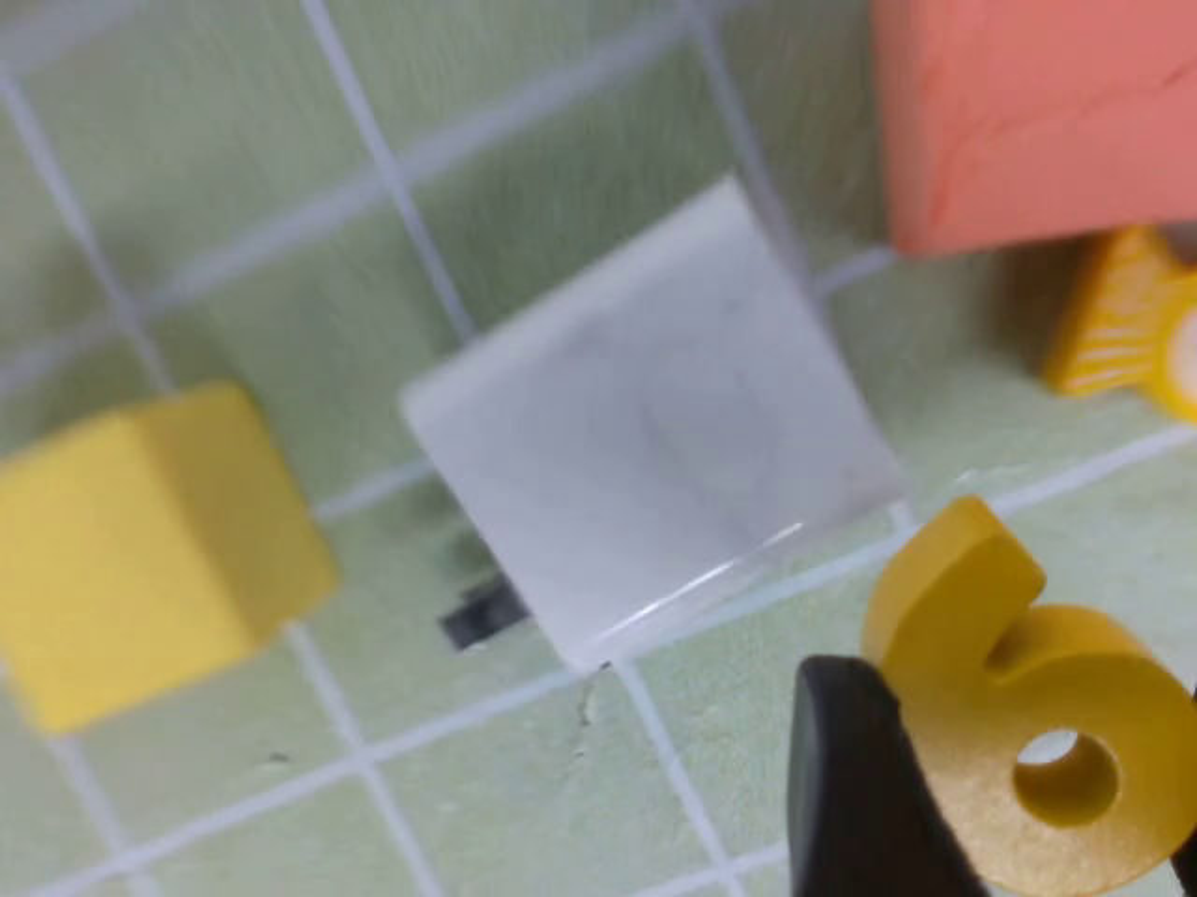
Ignore everything else; how wide is the white translucent block? Roughly is fine. Write numbers in words.
=> five centimetres
When you look at this photo, can you tell me which of the two, the yellow cube or the green gridded table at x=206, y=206, is positioned farther away from the camera that took it?
=> the green gridded table
Checking: how far is the white translucent block from my camera right now? Roughly is fine. Write numbers in words.
=> fourteen centimetres
How far is the desk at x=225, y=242 from me, looking through this camera? Roughly is fine. Write numbers in words.
=> seventeen centimetres
